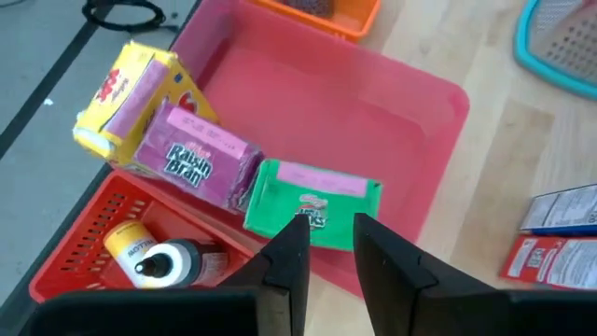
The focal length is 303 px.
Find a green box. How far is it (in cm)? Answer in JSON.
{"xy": [313, 200], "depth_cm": 17.4}
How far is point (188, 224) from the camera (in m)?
0.289
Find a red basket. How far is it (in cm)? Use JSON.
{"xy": [104, 252], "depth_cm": 27.2}
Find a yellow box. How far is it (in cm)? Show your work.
Location: (132, 97)
Opposite edges: (73, 130), (188, 75)
Apparent span = √((188 − 73)² + (130 − 75)²) = 127 px
Real span ≈ 8.0 cm
Depth = focal length × real span / apparent span = 303 × 8.0 / 127 = 19.1 cm
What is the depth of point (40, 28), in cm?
133.8
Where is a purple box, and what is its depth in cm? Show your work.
Location: (191, 162)
Opposite edges: (147, 131), (252, 183)
Apparent span = √((252 − 147)² + (183 − 131)²) = 117 px
Real span ≈ 7.1 cm
Depth = focal length × real span / apparent span = 303 × 7.1 / 117 = 18.4 cm
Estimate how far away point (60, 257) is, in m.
0.236
